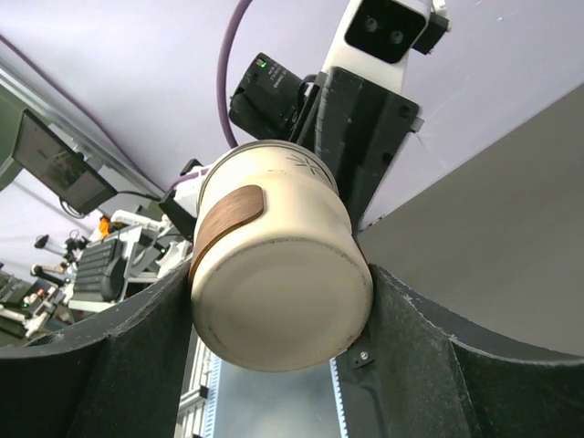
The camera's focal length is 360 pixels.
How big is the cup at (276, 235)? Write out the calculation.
True size: about 10.2 cm
Edge pixels: (267, 141), (289, 371)
Size in pixels = sqrt((289 - 267)^2 + (371 - 141)^2) = 231 px
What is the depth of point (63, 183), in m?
0.792
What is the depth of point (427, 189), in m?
0.841
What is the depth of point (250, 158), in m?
0.160
